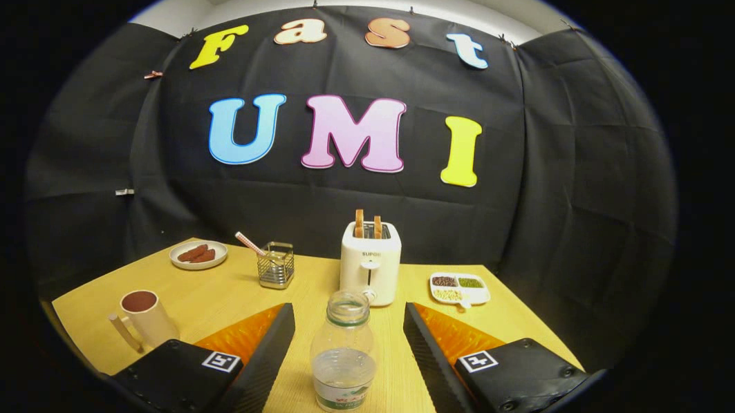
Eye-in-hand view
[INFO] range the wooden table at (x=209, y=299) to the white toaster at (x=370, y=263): 37.9 centimeters
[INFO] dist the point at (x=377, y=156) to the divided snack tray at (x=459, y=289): 52.0 centimeters
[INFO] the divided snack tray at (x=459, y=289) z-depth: 49.3 centimeters
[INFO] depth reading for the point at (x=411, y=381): 22.3 centimeters
